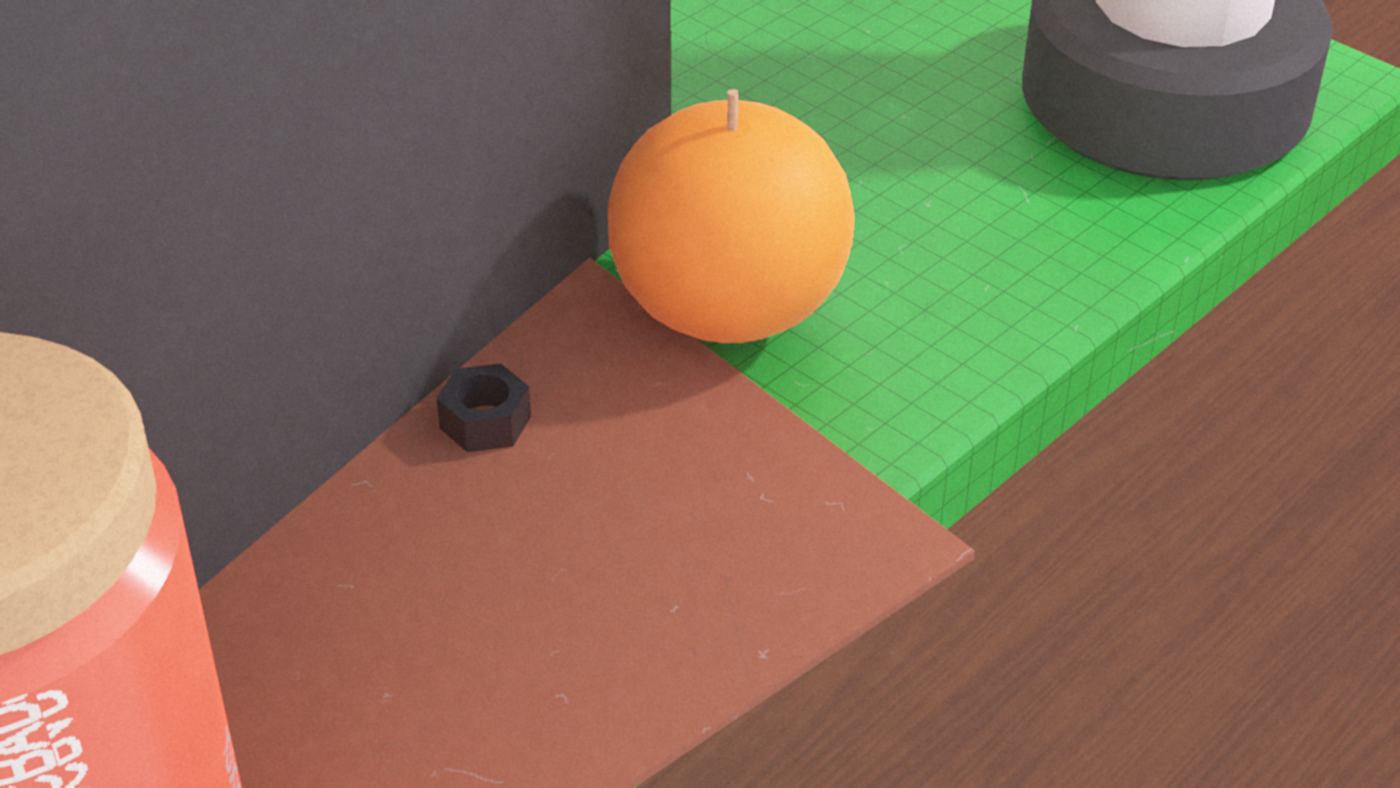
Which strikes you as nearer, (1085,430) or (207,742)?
(207,742)

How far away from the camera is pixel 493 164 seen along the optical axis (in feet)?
1.657

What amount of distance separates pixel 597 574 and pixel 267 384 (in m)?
0.084

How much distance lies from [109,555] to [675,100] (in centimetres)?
32.6

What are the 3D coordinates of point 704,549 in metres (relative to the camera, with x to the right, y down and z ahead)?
(0.001, 0.035, 0.482)

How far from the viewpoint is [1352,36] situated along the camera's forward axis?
217.9 cm

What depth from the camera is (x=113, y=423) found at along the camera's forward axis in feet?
1.104

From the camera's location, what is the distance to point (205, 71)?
0.408 meters

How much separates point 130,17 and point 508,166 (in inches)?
5.45

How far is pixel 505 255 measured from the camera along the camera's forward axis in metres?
0.525

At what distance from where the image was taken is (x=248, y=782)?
43.2 cm

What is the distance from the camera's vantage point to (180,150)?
1.348 feet

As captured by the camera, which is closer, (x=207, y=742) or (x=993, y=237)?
(x=207, y=742)

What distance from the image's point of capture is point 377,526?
487mm

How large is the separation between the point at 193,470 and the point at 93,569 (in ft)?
0.434

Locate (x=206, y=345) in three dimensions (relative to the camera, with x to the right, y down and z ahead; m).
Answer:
(-0.102, -0.010, 0.441)

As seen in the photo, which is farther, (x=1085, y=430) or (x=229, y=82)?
(x=1085, y=430)
